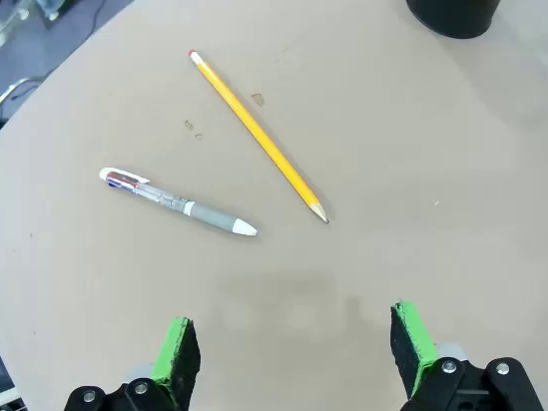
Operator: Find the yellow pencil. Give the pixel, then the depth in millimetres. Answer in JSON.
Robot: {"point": [259, 137], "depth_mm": 261}
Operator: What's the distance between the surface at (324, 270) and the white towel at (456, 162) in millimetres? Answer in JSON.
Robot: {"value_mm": null}
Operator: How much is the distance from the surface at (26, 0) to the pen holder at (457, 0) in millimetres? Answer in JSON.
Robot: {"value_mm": 2491}
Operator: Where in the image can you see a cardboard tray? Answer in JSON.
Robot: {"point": null}
